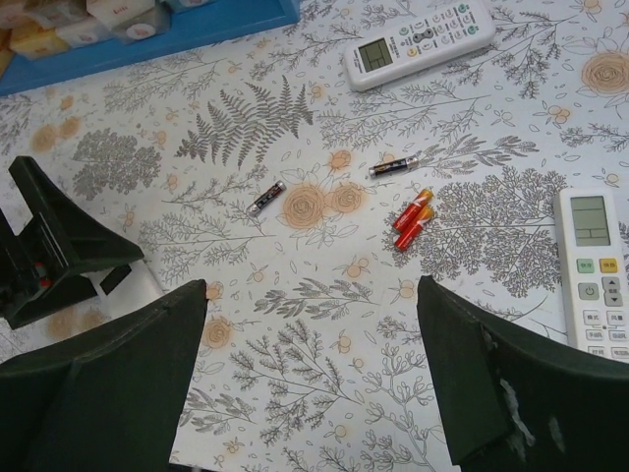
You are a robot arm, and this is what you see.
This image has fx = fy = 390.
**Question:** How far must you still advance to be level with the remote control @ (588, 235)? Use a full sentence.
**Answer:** Depth-wise, along the approach, the remote control @ (588, 235) lies in front of the fingers by 99mm.

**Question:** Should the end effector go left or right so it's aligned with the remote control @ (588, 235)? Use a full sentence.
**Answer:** The lateral correction needed for the remote control @ (588, 235) is to the right.

